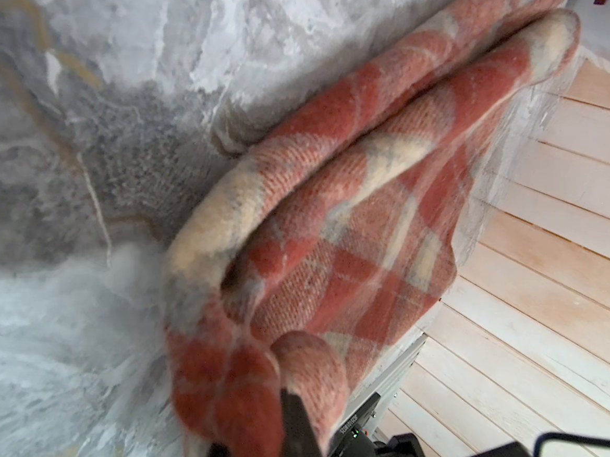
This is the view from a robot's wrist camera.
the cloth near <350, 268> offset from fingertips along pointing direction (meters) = 0.079
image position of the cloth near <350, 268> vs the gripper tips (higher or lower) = higher
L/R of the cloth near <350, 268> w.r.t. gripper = right
